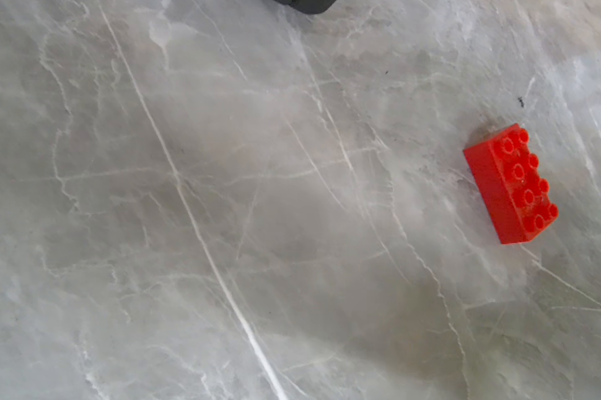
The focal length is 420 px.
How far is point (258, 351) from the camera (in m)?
0.20
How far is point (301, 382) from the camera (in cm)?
20.7
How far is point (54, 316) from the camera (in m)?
0.17
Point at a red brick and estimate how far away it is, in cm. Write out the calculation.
Position in the image: (510, 184)
Edge pixels: (492, 136), (534, 237)
Size in pixels = √((534 - 492)² + (237 - 136)²) = 109 px
Actual size ≈ 6.4 cm
Distance from the camera = focal length · actual size / size in pixels = 420 · 6.4 / 109 = 24.7 cm
